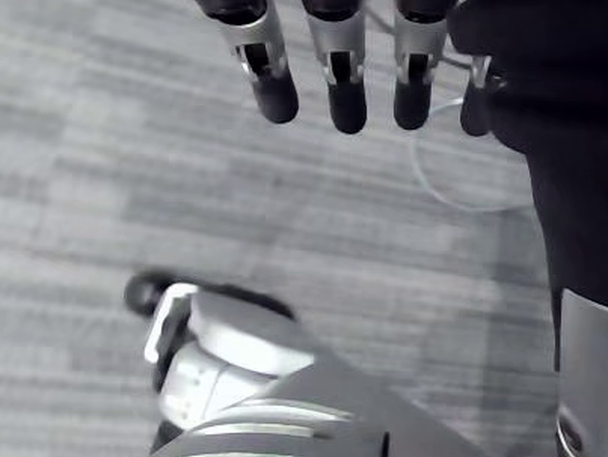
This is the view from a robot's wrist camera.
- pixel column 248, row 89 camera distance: 596 millimeters.
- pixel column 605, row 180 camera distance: 62 millimeters.
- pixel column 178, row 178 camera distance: 577 millimeters.
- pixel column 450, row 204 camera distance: 615 millimeters.
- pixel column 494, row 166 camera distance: 629 millimeters.
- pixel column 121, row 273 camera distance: 564 millimeters.
